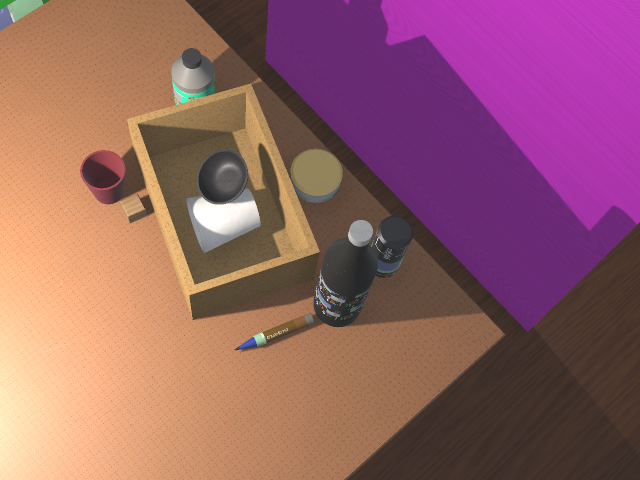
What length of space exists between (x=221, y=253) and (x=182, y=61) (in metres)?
0.306

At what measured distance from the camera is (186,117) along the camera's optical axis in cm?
146.6

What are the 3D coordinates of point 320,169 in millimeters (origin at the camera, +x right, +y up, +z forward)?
(1, 114, 1519)

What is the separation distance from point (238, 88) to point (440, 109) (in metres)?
0.598

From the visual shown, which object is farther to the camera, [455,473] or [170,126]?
[455,473]

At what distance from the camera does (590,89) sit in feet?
4.976

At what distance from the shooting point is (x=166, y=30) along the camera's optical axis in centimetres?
163.3

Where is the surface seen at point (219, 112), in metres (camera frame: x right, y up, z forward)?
(-0.160, 0.203, 1.490)

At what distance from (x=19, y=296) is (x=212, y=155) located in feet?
1.199

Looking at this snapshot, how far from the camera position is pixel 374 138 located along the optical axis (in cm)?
226.0

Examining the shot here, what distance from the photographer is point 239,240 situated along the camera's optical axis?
1.495 meters

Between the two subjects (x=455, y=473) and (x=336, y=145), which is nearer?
(x=455, y=473)

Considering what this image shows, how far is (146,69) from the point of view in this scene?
160.1 centimetres

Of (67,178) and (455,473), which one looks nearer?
(67,178)

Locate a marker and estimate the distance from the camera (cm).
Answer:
(278,331), 142.9 cm

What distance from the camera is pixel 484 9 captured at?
1.605 meters

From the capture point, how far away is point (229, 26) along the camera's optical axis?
2.513 meters

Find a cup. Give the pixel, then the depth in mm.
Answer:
(222, 219), 1421 mm

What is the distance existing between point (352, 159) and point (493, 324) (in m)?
0.993
